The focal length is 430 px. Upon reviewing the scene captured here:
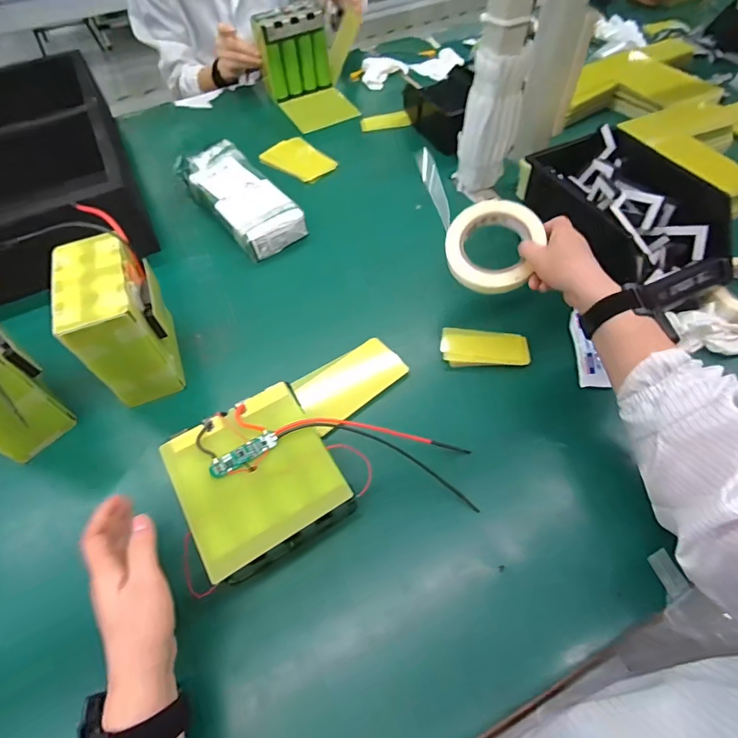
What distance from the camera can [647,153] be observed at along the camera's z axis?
57.2 cm

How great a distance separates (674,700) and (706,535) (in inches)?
4.68

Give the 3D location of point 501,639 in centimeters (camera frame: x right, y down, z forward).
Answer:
(11.7, 23.9, 38.2)

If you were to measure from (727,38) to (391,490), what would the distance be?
121.9 centimetres

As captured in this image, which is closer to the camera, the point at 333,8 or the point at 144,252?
the point at 144,252

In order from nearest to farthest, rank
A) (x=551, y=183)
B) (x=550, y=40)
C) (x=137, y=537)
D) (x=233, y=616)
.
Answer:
(x=137, y=537)
(x=233, y=616)
(x=551, y=183)
(x=550, y=40)

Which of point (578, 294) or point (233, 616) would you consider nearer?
point (233, 616)

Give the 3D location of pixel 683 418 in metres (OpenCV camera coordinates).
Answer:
(0.259, 0.041, 0.356)

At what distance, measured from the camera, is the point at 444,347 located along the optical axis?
1.785 feet

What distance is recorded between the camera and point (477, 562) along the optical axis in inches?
16.40

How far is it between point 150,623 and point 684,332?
62.7cm

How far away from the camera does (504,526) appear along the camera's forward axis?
1.425ft

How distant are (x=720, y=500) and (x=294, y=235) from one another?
0.60 m

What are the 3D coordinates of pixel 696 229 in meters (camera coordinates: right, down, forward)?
(0.402, -0.171, 0.531)

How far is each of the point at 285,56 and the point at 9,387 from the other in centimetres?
82.3

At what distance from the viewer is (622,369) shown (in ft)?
1.37

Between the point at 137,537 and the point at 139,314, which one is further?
the point at 139,314

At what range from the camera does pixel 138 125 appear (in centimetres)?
98.2

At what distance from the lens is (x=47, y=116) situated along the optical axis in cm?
81.6

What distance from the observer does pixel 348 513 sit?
0.43m

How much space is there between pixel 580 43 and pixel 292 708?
86.4 centimetres

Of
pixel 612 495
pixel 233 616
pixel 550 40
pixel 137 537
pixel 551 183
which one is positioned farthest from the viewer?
pixel 550 40

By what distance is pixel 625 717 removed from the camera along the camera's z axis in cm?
27.6
